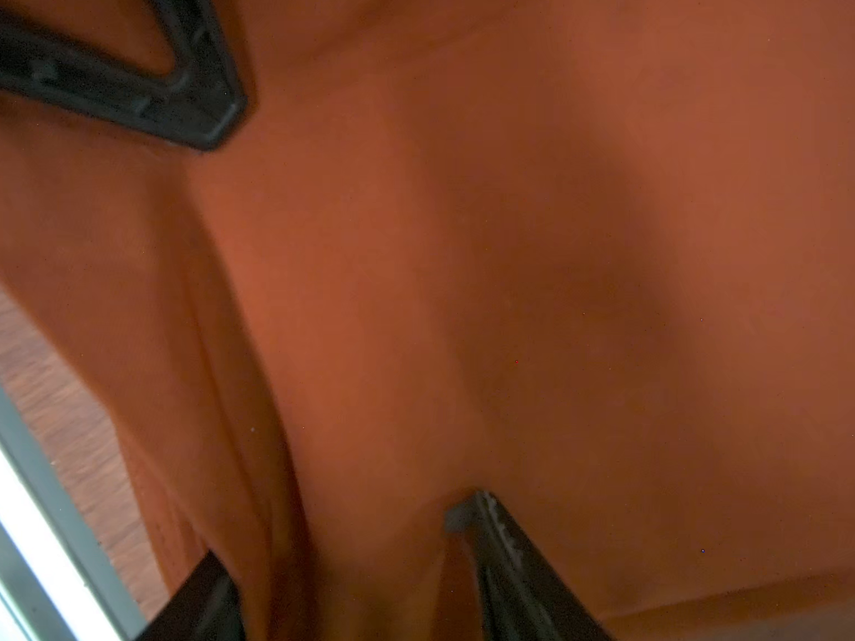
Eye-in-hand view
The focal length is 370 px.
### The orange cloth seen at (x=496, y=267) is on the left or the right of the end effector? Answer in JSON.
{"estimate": "right"}

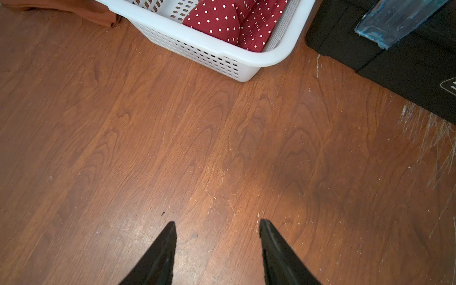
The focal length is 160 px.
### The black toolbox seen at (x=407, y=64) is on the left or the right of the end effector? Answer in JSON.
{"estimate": "right"}

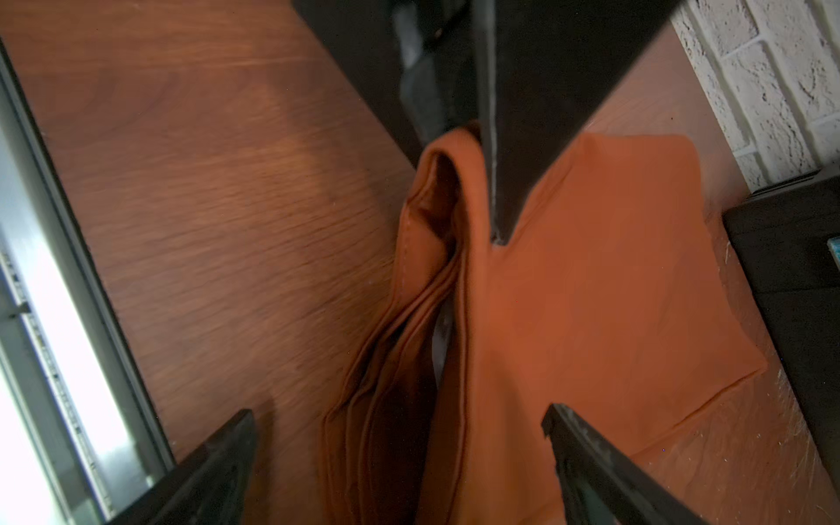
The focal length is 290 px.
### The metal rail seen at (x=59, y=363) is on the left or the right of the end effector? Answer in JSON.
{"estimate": "left"}

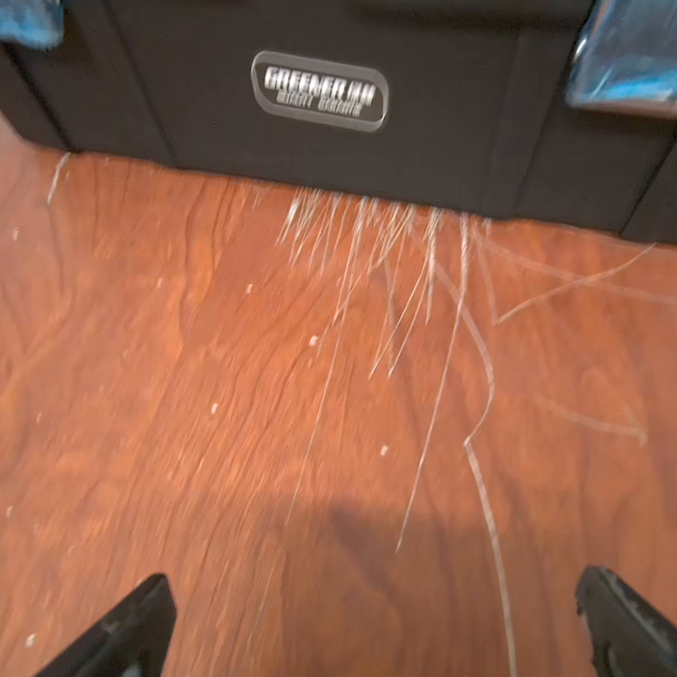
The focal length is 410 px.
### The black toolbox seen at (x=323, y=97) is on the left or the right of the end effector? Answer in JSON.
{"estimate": "left"}

